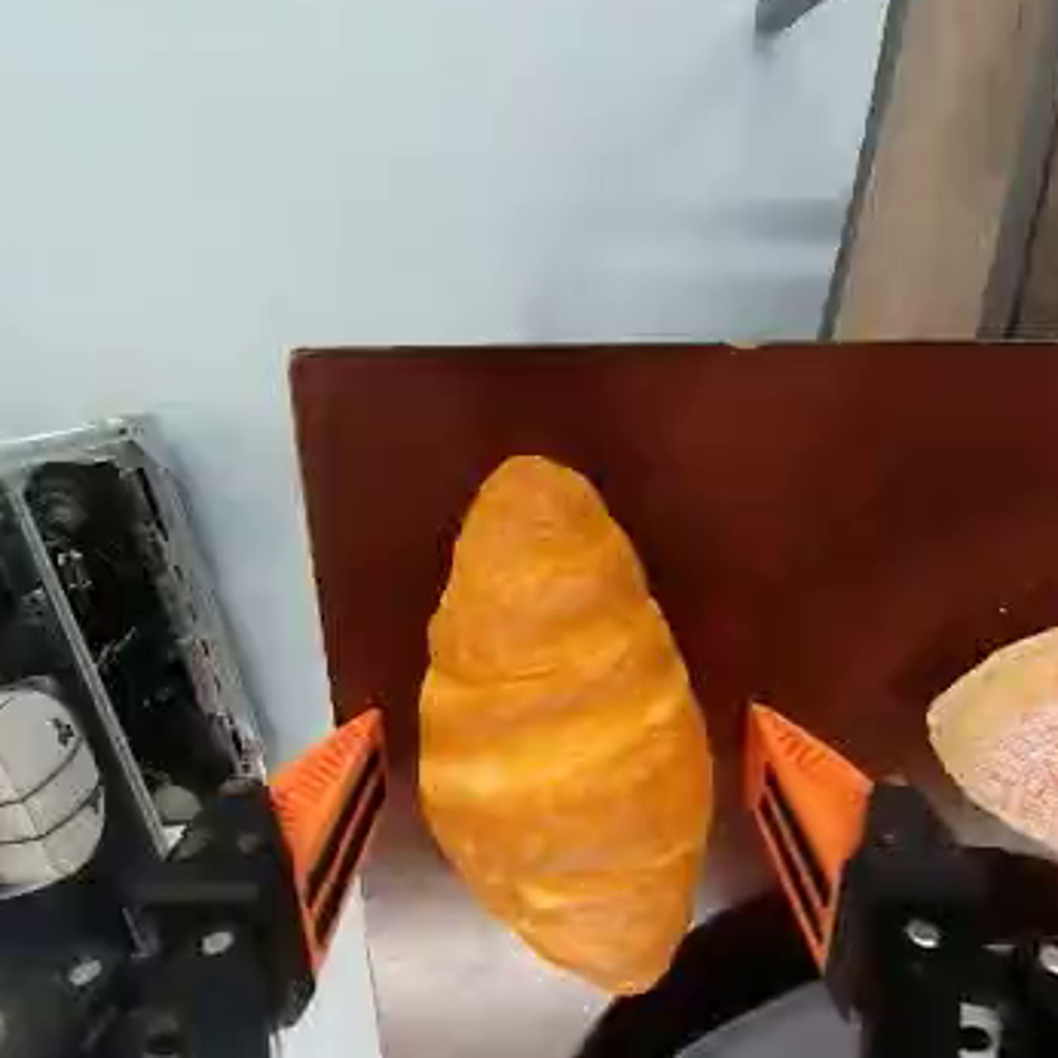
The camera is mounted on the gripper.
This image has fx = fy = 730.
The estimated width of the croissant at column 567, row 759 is 6.0 centimeters.
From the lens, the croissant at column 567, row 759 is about 14.6 centimeters away.
